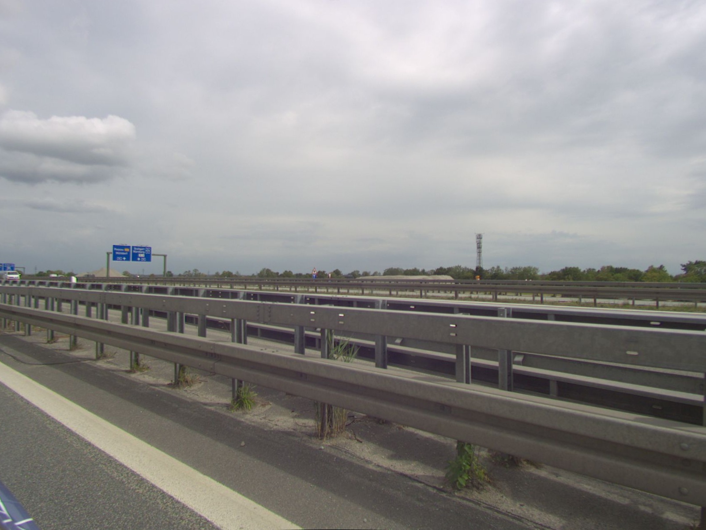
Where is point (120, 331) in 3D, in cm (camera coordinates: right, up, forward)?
(-624, -172, 1158)

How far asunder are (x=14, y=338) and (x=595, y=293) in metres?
18.7

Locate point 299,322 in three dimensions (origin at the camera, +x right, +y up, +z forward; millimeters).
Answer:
(-1604, -1652, 12962)

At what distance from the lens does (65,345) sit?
9.30 m

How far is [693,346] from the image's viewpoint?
2148 mm

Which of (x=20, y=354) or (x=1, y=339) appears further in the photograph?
(x=1, y=339)

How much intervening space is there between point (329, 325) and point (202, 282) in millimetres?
28438

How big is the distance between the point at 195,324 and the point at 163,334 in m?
3.78

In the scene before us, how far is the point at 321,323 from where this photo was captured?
12.6m

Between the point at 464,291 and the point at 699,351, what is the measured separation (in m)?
19.1

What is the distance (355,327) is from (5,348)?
7631 millimetres

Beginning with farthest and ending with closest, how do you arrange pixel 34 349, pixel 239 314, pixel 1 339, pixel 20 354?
pixel 239 314 > pixel 1 339 > pixel 34 349 > pixel 20 354

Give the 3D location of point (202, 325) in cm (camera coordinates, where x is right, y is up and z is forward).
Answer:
(-262, -102, 756)

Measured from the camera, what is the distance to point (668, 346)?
221 cm

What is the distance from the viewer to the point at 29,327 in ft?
33.1

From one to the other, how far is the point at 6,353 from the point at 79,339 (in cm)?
182

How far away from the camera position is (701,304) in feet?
56.3

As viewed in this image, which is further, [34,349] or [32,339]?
[32,339]

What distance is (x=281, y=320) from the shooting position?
44.1ft

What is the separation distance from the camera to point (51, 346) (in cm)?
890

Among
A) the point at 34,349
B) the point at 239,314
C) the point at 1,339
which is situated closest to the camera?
the point at 34,349

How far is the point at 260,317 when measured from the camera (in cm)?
1467
